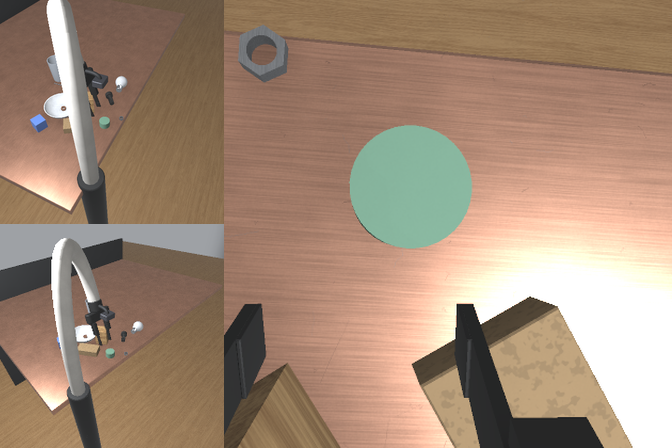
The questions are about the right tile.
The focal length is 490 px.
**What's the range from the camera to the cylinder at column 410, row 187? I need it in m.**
Approximately 0.164 m

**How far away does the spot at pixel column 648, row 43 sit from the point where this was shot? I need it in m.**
Approximately 1.105 m

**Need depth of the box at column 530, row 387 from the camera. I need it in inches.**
Approximately 6.5 in

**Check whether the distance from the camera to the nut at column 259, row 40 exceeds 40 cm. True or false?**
False

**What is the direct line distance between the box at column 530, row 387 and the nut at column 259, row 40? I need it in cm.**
Approximately 15.6 cm

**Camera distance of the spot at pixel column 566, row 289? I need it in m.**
Approximately 0.200 m

